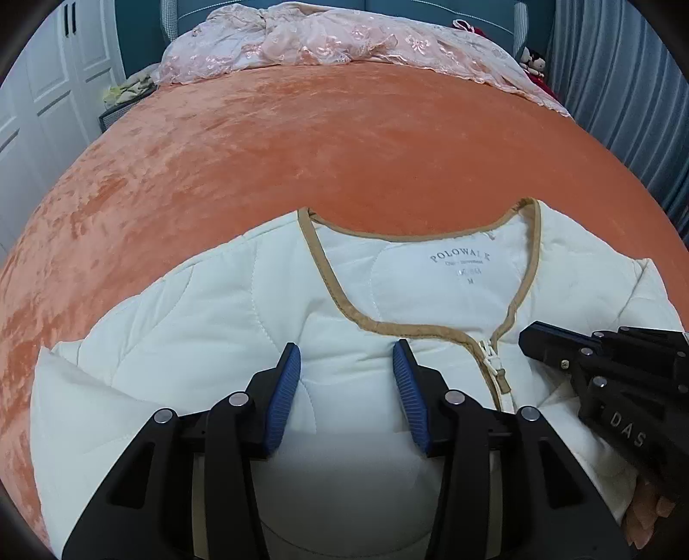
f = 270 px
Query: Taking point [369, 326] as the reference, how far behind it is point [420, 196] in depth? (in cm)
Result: About 7.4cm.
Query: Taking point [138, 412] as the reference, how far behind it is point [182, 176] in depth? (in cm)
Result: About 13.6cm.
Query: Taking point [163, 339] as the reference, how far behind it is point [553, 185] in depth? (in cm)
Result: About 13.9cm.
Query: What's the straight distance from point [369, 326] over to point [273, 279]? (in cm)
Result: About 5.3cm.
